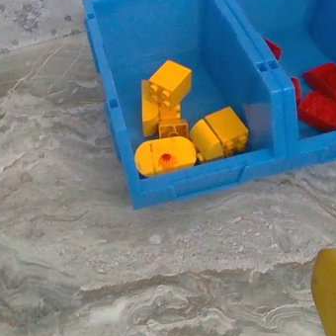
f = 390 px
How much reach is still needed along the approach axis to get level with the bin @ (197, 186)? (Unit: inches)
~9.7 in
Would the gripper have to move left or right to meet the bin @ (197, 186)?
Right
